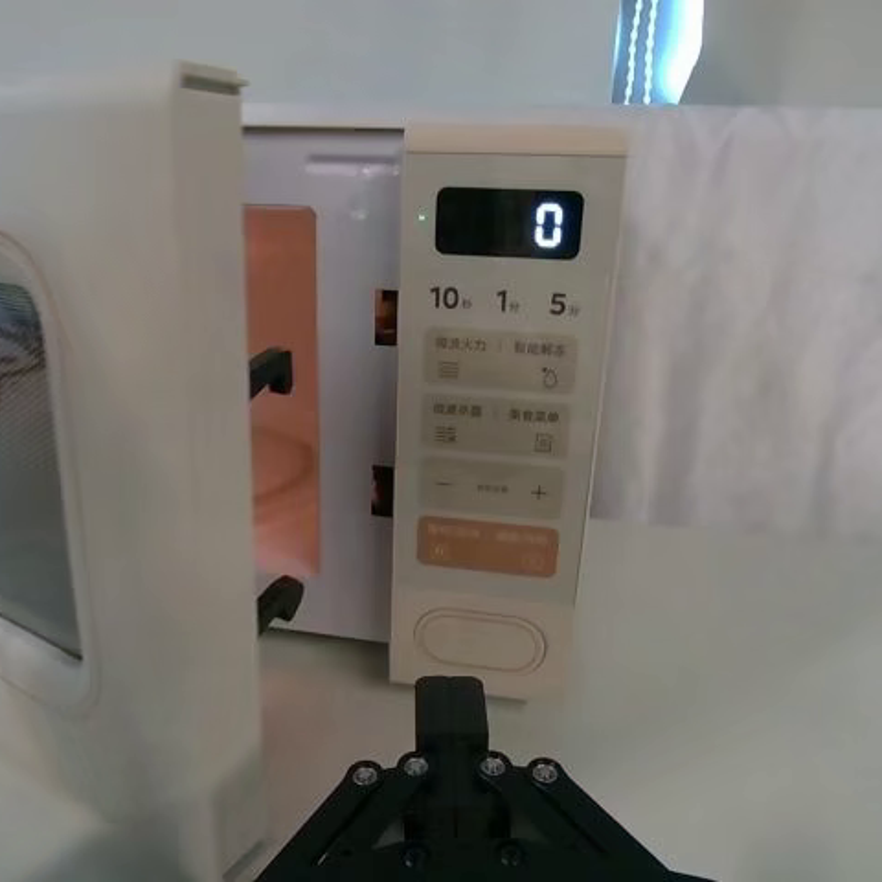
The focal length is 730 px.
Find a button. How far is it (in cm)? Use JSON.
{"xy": [484, 645], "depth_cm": 31.9}
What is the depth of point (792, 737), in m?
0.327
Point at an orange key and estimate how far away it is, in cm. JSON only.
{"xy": [487, 546], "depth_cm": 30.3}
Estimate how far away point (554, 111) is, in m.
0.539
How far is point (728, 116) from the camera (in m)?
0.527
